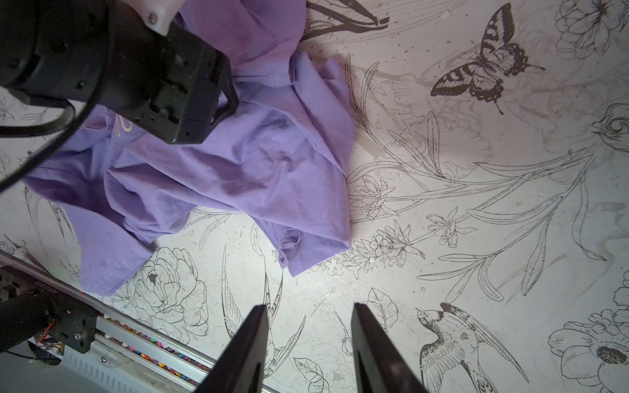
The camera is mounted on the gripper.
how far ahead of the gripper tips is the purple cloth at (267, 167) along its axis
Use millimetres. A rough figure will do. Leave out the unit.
162
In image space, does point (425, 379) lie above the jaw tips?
no
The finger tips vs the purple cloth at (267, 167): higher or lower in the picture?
lower
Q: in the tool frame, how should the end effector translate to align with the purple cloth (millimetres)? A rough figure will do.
47 left, 5 up
